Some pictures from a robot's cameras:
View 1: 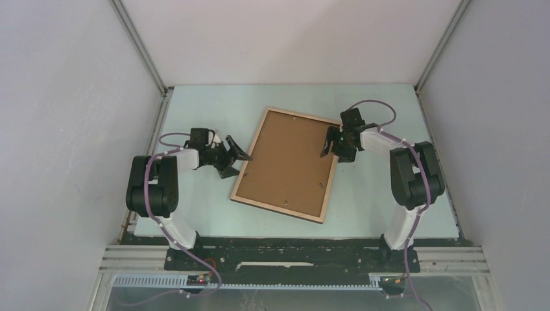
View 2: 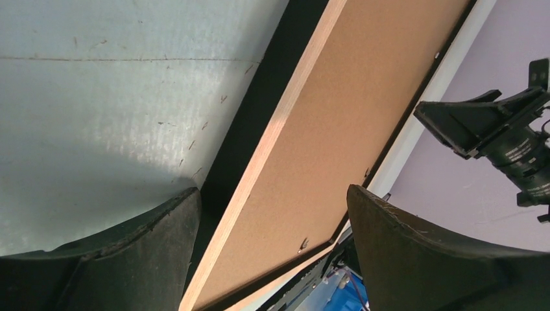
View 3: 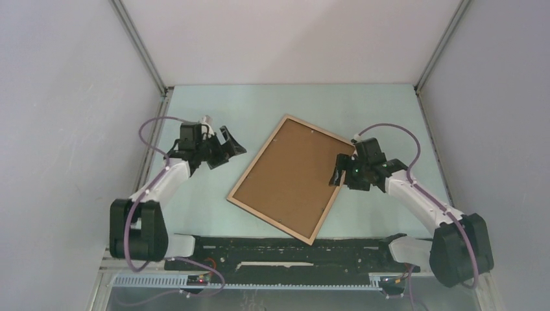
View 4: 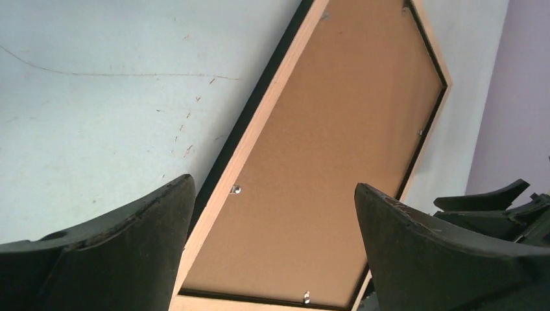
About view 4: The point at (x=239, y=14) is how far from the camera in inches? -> It's 8.9 in away.
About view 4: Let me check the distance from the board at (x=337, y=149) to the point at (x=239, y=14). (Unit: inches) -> About 7.4 in.
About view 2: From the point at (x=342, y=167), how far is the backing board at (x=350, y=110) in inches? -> Looks like 3.4 in.
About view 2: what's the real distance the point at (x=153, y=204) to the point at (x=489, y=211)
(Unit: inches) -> Just about 34.6 in.
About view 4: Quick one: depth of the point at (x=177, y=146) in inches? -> The camera is 8.6 in from the point at (x=177, y=146).
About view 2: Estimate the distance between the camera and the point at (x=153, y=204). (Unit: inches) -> Looks like 5.2 in.
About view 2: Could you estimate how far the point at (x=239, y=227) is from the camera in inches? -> Depth: 7.4 in.
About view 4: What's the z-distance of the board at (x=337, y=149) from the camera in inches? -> Depth: 13.3 in.
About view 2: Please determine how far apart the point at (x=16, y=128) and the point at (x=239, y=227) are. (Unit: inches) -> I get 5.2 in.
